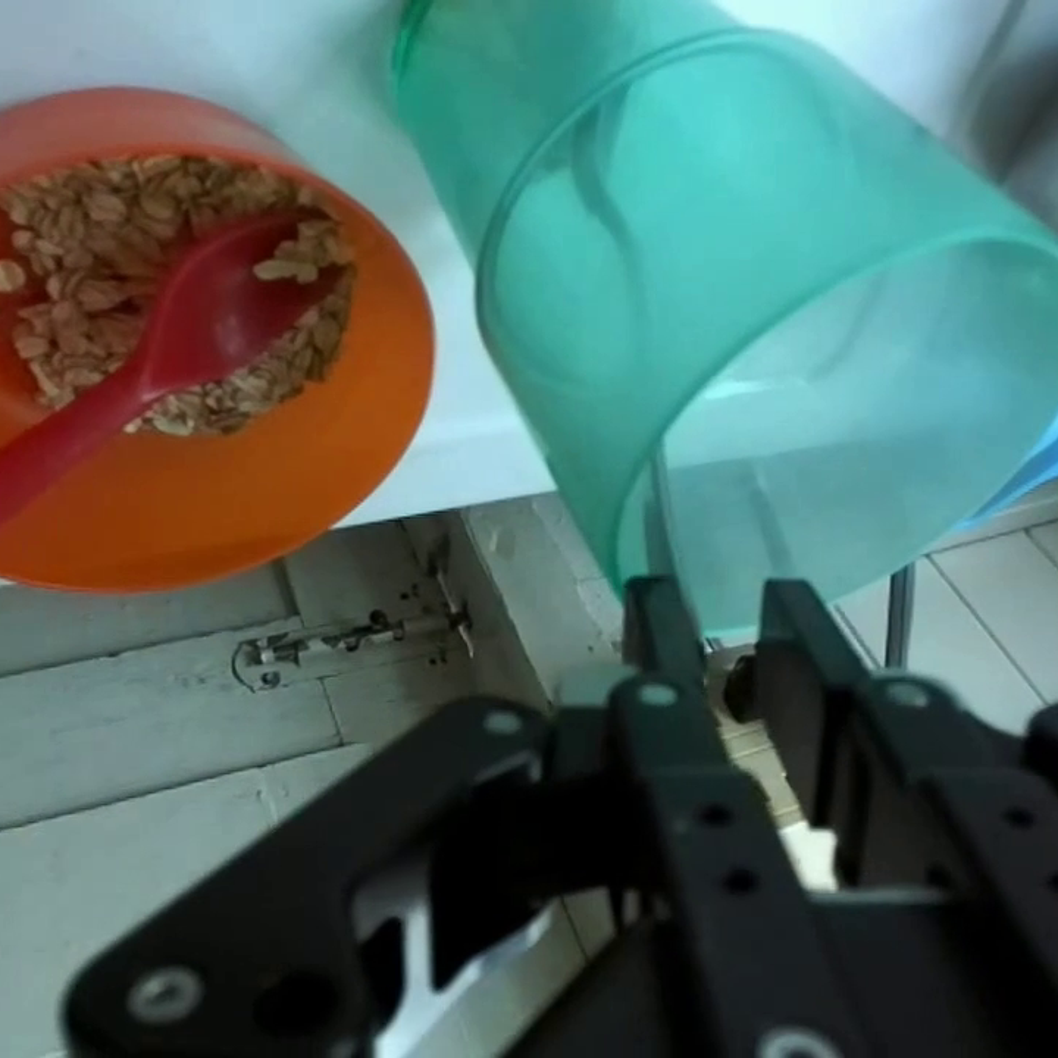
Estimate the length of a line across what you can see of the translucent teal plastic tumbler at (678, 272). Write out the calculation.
Real size ≈ 7.7 cm
Endpoints: (493, 365), (939, 142)
Size in the image = sqrt((939 - 493)^2 + (365 - 142)^2) = 499 px
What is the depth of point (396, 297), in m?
0.244
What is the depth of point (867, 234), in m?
0.140
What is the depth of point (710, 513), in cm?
19.9
